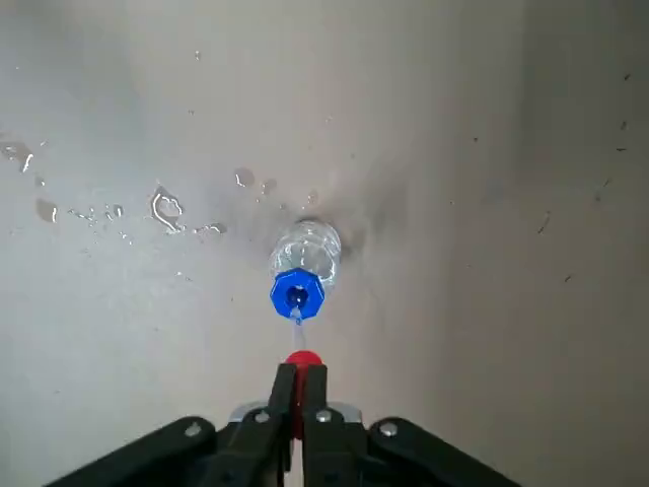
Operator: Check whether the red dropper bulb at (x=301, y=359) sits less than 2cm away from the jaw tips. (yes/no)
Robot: yes
